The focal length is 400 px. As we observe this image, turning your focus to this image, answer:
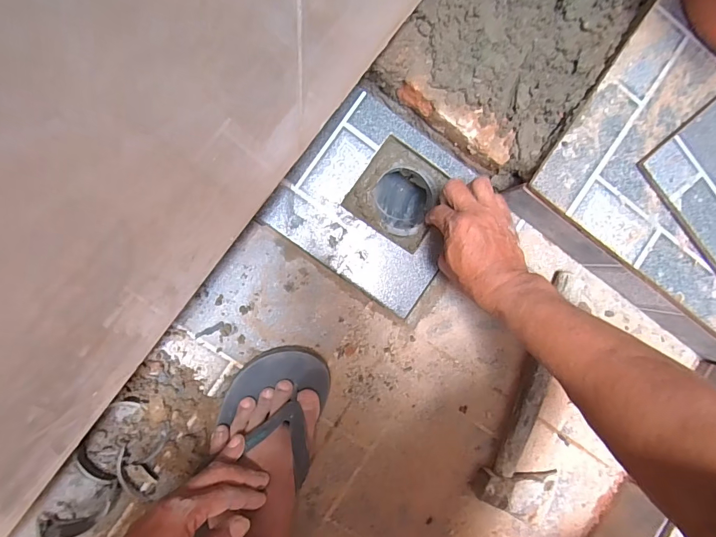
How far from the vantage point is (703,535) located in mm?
255

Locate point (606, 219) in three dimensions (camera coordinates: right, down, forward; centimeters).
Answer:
(27.9, -5.5, 44.9)

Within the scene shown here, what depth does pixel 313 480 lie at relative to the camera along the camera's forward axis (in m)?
0.496

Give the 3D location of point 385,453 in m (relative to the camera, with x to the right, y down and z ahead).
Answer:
(0.035, 0.234, 0.507)

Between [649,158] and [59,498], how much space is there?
0.767 meters

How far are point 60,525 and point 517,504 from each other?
0.533 m

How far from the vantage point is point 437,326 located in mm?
514

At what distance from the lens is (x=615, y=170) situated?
0.451m

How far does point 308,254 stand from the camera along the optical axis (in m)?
0.492

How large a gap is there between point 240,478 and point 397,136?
0.425m

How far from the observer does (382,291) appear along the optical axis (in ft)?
1.655

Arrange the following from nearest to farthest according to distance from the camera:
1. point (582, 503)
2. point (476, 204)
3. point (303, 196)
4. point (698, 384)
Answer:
point (698, 384) → point (476, 204) → point (303, 196) → point (582, 503)

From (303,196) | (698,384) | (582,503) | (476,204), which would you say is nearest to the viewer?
(698,384)

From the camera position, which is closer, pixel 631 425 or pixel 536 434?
pixel 631 425

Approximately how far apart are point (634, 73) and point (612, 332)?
0.312 meters

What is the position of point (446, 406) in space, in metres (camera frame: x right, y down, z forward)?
(0.114, 0.178, 0.515)

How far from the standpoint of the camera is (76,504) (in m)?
0.453

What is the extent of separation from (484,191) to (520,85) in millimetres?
132

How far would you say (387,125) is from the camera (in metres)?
0.501

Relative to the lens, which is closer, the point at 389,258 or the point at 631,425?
the point at 631,425

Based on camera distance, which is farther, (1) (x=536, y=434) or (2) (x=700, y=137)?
(1) (x=536, y=434)

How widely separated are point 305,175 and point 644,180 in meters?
0.388

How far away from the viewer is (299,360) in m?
0.473
